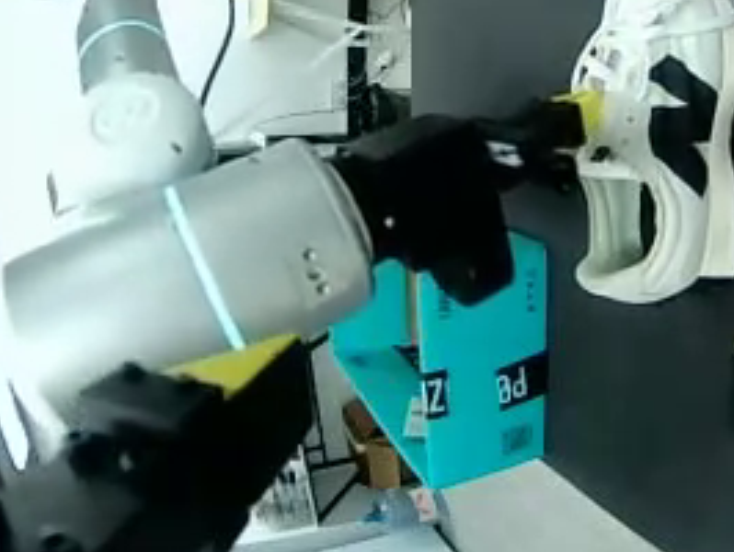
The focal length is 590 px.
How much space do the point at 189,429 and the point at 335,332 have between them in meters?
0.93

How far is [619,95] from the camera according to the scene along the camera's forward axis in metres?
0.35

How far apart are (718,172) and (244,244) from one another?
1.079 feet

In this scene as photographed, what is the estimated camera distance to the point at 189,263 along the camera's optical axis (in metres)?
0.25

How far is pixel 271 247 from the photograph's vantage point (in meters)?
0.26

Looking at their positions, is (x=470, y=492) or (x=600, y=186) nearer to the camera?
(x=600, y=186)

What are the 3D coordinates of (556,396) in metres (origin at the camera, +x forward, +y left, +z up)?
(0.654, -0.214, -0.148)

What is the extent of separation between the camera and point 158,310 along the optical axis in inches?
9.53

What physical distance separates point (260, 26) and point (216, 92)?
1.804ft

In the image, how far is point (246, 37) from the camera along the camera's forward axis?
305.8 centimetres

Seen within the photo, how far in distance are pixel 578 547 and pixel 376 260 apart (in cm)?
221.6

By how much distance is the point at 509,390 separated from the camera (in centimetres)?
65.1

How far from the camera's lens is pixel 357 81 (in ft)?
10.98

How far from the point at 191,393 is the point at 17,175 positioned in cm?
346.7

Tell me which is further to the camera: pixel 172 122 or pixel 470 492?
pixel 470 492

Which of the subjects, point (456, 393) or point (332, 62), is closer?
point (456, 393)

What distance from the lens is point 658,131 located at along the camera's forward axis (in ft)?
1.13

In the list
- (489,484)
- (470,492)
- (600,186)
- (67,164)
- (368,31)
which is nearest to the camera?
(67,164)

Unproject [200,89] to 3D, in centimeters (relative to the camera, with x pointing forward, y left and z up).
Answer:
(306.4, 97.3, 97.9)

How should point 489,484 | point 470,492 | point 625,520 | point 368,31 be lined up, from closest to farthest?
point 625,520
point 489,484
point 470,492
point 368,31

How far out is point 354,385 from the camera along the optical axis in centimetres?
91.5

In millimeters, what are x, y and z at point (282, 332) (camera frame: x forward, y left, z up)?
(272, 40, -27)

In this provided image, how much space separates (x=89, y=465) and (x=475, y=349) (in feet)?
1.87
